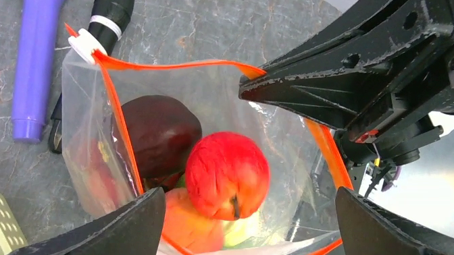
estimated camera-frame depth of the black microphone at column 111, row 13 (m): 0.360
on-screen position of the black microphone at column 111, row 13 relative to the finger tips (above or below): above
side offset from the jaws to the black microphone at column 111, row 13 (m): left by 0.174
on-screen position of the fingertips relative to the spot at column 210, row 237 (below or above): above
